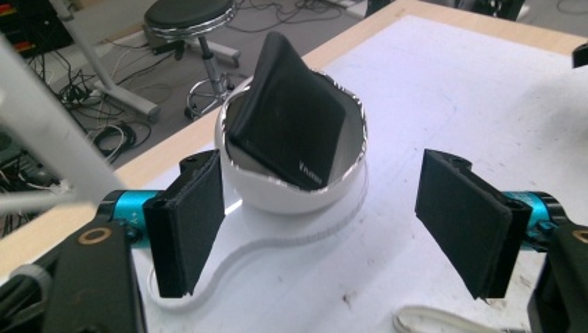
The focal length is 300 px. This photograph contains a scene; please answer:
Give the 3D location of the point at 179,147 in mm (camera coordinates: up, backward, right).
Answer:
(25, -405, -154)

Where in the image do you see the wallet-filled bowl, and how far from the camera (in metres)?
[291,188], 0.227 metres

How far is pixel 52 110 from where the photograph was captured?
0.430ft

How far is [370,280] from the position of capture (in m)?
0.254

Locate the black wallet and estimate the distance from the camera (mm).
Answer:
[289, 136], 238 mm

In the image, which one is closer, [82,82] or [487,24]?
[487,24]

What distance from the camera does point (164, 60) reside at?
1826mm

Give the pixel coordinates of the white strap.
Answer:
(444, 323)

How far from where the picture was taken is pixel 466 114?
375 millimetres

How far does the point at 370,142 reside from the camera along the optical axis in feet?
1.177

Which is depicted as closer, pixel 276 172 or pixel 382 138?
pixel 276 172

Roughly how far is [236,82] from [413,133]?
48.41 inches

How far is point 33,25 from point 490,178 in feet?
8.766

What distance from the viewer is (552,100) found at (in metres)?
0.378

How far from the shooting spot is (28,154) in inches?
45.05

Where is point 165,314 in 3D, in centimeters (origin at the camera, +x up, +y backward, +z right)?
(-12.4, -25.2, -10.8)

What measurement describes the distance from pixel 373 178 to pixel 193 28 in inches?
33.99

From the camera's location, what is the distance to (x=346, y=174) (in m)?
0.239

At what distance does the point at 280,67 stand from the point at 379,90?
0.757 feet
